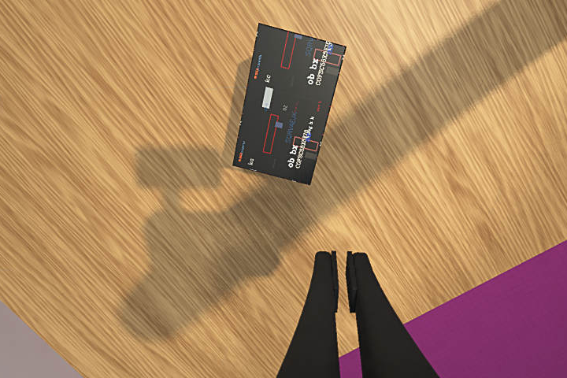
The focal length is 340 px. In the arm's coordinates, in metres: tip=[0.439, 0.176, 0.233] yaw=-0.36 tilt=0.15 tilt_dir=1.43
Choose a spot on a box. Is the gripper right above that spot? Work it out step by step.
Box: at (287, 103)
Going straight down, the gripper lands at: (332, 150)
Offset right in the image ≈ -0.031 m
Offset up in the image ≈ 0.046 m
Image right, in the arm's axes = (cos(yaw), sin(yaw)) = (cos(-0.36), sin(-0.36)) = (0.936, -0.352)
Image up, in the arm's axes = (-sin(yaw), cos(yaw)) = (0.352, 0.936)
Move = offset right * image right + offset up * image up = -0.031 * (0.936, -0.352) + 0.046 * (0.352, 0.936) = (-0.013, 0.054) m
Goal = tip + move = (0.439, 0.176) + (-0.013, 0.054) = (0.426, 0.230) m
Distance to move = sqrt((-0.013)^2 + 0.054^2) = 0.056 m
Lined up (within 0.02 m)? 0.056 >= 0.02, so no
